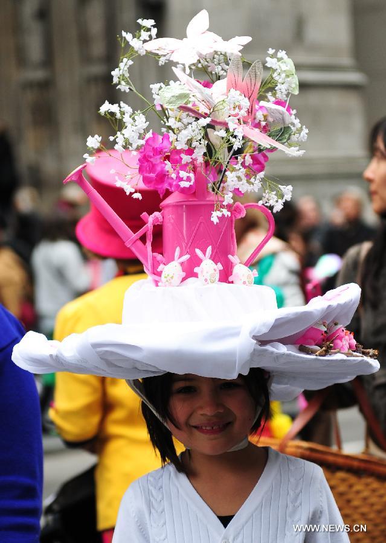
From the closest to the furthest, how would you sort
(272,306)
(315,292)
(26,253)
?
1. (272,306)
2. (315,292)
3. (26,253)

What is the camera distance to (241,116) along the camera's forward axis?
355cm

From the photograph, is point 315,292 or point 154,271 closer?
point 154,271

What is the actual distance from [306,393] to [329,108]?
50.7 feet

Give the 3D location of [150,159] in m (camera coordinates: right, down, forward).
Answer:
(-0.10, -0.28, 3.59)

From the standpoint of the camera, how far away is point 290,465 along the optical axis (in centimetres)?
385

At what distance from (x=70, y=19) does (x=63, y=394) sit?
2020 centimetres

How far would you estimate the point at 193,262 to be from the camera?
3.70 metres

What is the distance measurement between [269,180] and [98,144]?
0.45 metres

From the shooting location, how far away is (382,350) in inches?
225

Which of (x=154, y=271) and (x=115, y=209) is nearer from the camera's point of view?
(x=154, y=271)

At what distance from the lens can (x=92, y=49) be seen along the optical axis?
25064 mm

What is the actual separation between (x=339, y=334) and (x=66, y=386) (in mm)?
2014

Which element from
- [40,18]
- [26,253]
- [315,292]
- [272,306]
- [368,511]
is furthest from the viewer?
[40,18]

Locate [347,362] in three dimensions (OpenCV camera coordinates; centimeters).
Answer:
(38, 22, 356)

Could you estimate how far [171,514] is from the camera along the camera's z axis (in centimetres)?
376

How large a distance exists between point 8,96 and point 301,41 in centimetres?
737

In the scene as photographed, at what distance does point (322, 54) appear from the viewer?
20982 millimetres

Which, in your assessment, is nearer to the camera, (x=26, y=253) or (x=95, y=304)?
(x=95, y=304)

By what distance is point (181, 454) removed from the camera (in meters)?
4.05

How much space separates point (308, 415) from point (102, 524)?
0.94 m

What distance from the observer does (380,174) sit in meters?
6.01

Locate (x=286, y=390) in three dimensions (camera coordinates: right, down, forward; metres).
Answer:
(0.27, 0.34, 4.11)
